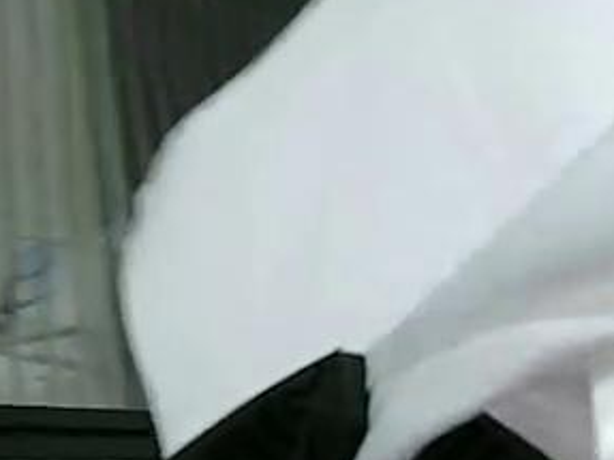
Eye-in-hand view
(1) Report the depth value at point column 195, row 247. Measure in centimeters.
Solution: approximately 57.7 cm
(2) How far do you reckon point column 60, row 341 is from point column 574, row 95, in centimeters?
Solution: approximately 41.6 cm
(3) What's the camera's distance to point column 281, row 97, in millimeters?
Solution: approximately 549 mm
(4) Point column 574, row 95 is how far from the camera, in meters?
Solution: approximately 0.412 m
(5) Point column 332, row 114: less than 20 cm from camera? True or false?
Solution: false
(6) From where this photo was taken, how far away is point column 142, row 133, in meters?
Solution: approximately 0.735 m
